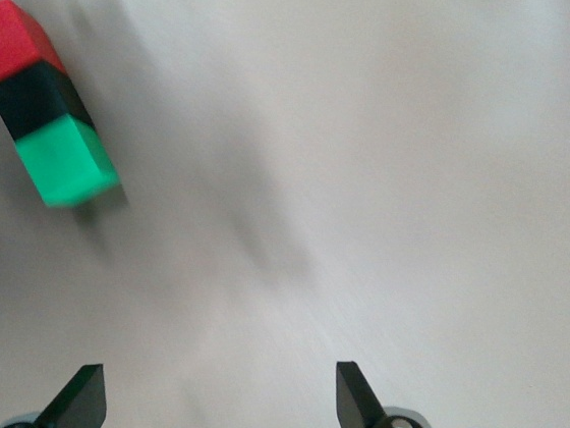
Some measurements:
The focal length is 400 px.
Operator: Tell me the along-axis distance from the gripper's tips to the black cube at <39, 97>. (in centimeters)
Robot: 5.6
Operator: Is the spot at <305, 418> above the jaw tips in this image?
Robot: no
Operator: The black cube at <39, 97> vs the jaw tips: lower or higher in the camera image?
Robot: higher
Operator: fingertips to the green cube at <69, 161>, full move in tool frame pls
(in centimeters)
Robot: left by 8.2, then up by 8.8, then forward by 5.4
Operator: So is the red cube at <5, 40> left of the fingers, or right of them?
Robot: left
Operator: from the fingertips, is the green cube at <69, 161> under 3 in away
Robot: no
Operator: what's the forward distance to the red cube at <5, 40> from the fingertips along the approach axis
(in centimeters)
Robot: 5.8
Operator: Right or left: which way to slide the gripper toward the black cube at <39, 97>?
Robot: left
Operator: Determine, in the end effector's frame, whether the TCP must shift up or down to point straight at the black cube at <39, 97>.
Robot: up
